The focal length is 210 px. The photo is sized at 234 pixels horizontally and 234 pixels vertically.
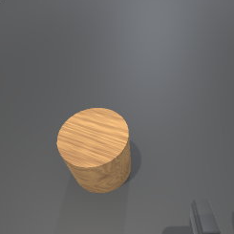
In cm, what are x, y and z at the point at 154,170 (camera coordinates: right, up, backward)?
(3.0, -4.3, -16.2)

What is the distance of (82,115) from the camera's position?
0.150 meters

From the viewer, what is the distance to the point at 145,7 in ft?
1.392

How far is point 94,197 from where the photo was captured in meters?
0.151

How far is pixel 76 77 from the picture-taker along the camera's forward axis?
0.255m

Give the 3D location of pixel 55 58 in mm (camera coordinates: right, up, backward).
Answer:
(-93, 88, -295)

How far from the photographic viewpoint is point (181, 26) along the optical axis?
346 mm

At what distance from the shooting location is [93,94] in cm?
23.0

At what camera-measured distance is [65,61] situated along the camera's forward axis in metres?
0.285

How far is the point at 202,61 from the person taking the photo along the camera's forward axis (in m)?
0.263

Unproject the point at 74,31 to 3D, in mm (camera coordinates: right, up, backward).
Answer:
(-79, 155, -353)

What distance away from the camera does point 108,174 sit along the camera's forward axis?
13.3cm
